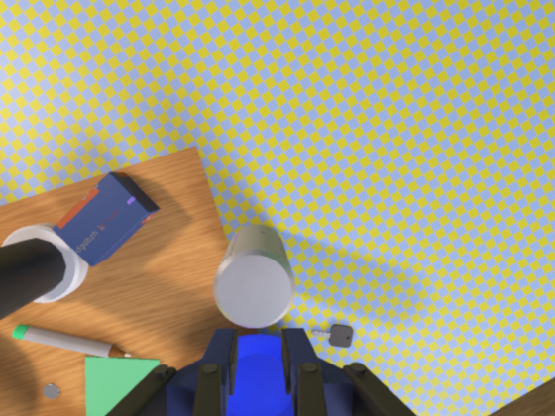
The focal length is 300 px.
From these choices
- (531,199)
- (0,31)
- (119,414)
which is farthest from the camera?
(531,199)

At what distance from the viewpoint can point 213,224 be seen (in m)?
0.347

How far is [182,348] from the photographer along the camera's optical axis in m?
0.363

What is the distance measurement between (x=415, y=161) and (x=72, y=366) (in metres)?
0.482

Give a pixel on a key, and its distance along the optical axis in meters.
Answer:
(337, 335), 0.369 meters

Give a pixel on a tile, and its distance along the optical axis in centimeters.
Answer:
(112, 381), 36.0 centimeters

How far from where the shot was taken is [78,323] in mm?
352

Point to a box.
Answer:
[105, 218]

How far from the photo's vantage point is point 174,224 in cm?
34.5

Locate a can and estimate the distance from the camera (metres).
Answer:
(255, 278), 0.232 metres

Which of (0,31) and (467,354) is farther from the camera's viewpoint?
(467,354)

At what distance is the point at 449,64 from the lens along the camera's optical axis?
34.2 centimetres

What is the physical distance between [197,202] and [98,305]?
0.573 feet

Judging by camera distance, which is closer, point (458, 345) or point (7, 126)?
point (7, 126)

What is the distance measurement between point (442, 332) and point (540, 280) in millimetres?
133

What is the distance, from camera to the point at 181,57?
325 millimetres

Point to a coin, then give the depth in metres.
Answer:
[51, 390], 0.358 metres

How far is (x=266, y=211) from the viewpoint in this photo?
0.349 meters

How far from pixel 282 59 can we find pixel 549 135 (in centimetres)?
31.7

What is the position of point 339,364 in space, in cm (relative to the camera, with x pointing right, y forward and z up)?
(7.7, 37.7, -19.6)

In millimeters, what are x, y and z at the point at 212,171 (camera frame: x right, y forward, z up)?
(-75, 341, 42)

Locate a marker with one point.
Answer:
[67, 341]

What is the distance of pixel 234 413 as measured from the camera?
372 mm
